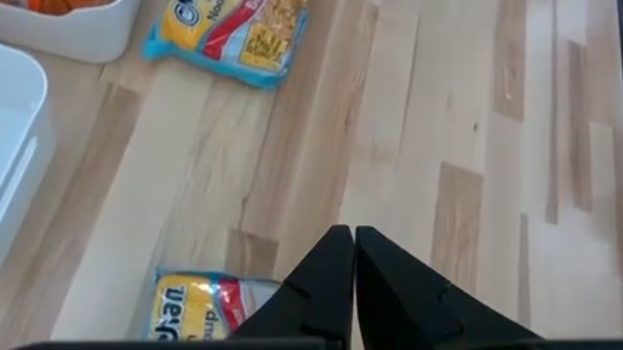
From where this photo was taken, how far away is the point at column 445, row 129? Round it.
Answer: 44 cm.
Please report the distance between the lens and the point at column 437, row 125. Round it.
Answer: 44 cm.
The point at column 63, row 149 vs the point at column 427, row 242, which is nearer the lens?
Answer: The point at column 63, row 149.
Between the point at column 427, row 242 and the point at column 63, row 149, what's the distance? Round it.
Answer: 30 cm.
Range to the point at column 369, row 209? Round it.
Answer: 39 cm.
Please tell me the depth of the point at column 139, row 325 as seen from the camera. Round it.
Answer: 31 cm.
Estimate, in the real 3D scene, the distance from the point at column 437, row 125 to the point at column 369, row 209. Round it.
Answer: 12 cm.
How far is it from the point at column 509, row 272 over to the point at column 445, row 129? Round it.
Answer: 14 cm.
